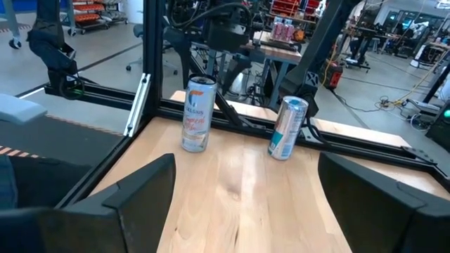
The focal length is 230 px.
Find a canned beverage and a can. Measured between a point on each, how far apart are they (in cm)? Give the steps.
Canned beverage: pixel (202, 83), depth ≈ 41.6 cm
Can: pixel (294, 105), depth ≈ 45.9 cm
Offset across the image ≈ 18.5 cm
Depth offset = 45.9 - 41.6 = 4.3 cm
Straight-line distance = √(offset across the image² + depth offset²) = √(18.5² + 4.3²) = 19.0 cm
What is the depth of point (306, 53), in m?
0.517
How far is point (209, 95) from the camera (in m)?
0.432
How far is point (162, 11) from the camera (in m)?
0.463
